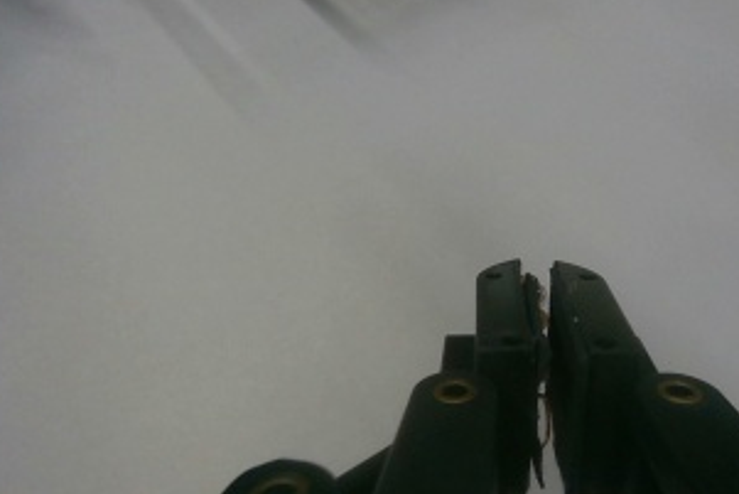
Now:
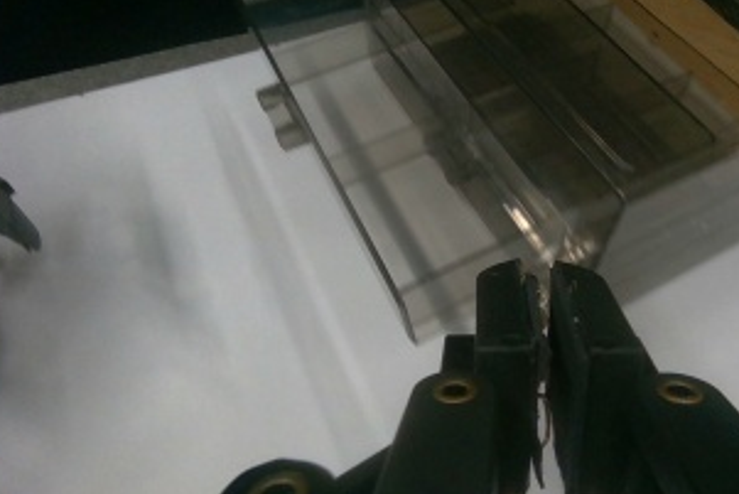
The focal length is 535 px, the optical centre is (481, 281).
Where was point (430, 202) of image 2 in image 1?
out of view
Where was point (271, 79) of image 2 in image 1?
out of view
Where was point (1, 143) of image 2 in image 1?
out of view
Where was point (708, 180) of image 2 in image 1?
out of view
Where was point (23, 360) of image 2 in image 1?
out of view
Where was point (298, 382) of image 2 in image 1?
[168, 48]
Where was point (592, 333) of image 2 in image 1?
on the gripper
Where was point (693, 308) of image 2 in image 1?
out of view
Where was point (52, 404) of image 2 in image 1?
out of view
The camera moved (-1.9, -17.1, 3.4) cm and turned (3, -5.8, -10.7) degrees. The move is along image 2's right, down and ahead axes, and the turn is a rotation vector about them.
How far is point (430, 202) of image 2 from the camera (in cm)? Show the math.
In image 1: out of view, so can't triangulate
Estimated depth ≈ 30.5 cm
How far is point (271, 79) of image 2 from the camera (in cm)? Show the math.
In image 1: out of view, so can't triangulate
Estimated depth ≈ 35.1 cm
